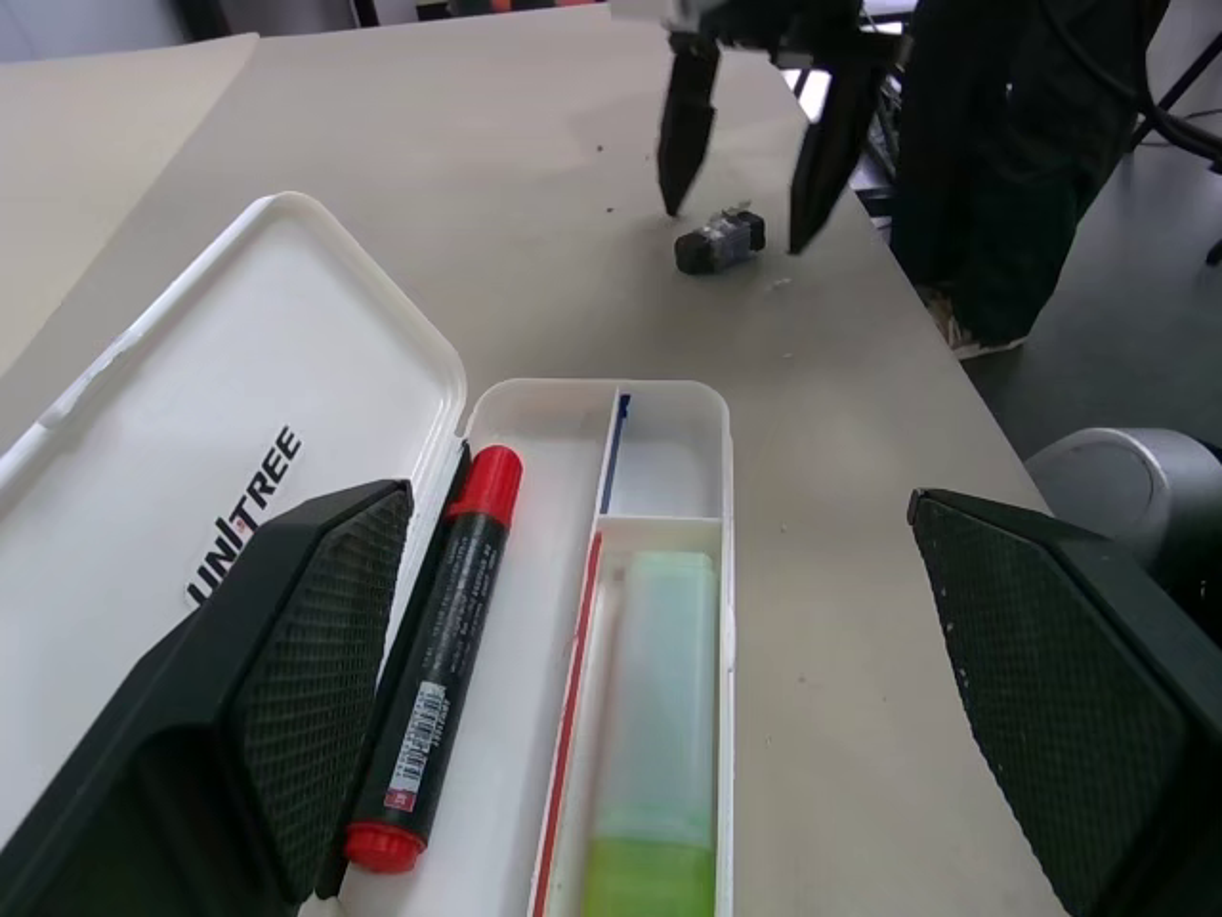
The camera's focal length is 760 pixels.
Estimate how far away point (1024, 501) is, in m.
0.231
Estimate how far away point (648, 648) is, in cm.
19.6
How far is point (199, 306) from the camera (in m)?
0.180
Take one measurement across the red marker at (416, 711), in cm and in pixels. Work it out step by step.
Physical size ≈ 12.2 cm
Edges: (375, 871), (485, 447)
Apparent size = sqrt((485 - 375)^2 + (871 - 447)^2) = 438 px
